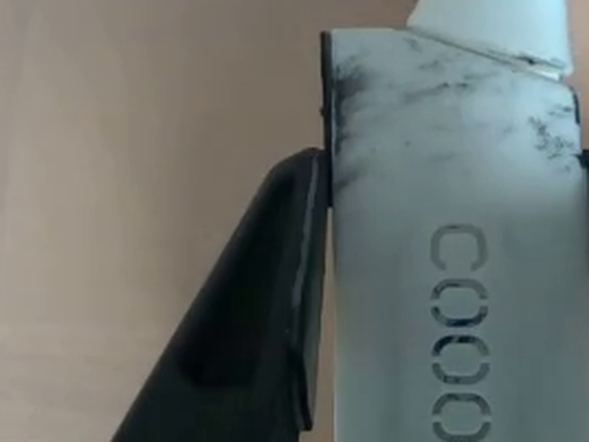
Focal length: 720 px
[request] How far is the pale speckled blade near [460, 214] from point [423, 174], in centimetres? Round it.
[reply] Roughly 1 cm.
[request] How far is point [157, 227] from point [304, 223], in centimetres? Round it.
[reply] Roughly 10 cm.
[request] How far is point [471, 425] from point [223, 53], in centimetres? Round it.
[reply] Roughly 14 cm.
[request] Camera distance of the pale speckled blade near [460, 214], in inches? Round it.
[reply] Roughly 4 in.
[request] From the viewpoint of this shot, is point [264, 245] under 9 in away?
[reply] Yep.
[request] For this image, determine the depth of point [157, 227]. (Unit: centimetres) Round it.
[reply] Roughly 20 cm.
